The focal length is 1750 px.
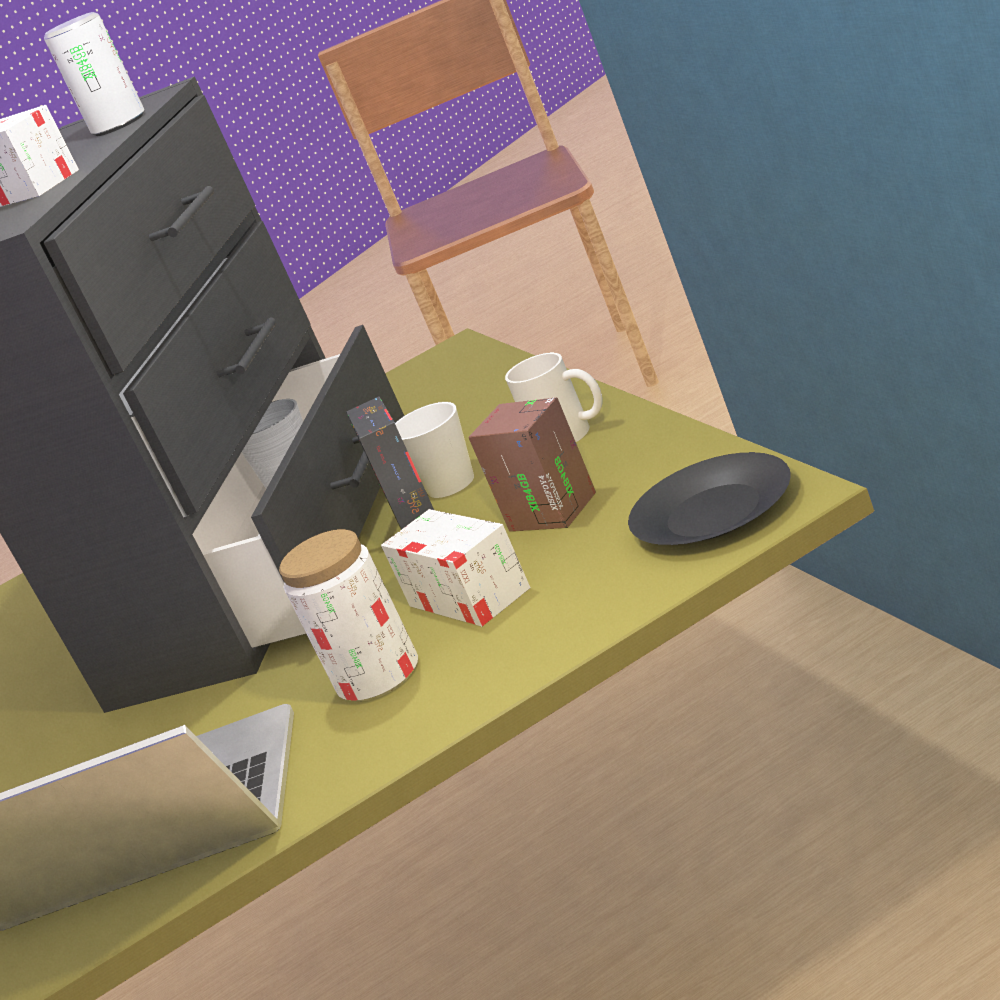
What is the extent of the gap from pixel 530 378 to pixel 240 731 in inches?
23.29

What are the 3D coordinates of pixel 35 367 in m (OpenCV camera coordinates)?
(-0.450, -0.128, 1.692)

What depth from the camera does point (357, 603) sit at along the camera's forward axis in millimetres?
1646

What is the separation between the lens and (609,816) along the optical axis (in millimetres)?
2461

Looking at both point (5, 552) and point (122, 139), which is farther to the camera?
point (5, 552)

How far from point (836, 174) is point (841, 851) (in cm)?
84.6

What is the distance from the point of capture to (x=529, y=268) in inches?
186.99

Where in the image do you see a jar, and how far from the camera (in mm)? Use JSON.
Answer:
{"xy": [348, 615], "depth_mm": 1645}

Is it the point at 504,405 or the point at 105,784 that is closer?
the point at 105,784

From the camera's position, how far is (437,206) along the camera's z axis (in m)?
3.85

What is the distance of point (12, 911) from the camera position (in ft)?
5.11

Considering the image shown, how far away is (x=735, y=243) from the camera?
245.7 cm

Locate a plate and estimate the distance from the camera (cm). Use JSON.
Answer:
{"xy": [709, 498], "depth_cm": 178.0}

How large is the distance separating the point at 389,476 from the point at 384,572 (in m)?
0.14

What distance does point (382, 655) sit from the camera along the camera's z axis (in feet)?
5.48

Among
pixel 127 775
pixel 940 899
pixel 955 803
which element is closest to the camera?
pixel 127 775

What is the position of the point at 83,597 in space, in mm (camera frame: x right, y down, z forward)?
(-433, 101, 1817)

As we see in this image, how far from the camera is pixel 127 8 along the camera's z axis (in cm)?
487.4

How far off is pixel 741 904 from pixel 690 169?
1010 millimetres
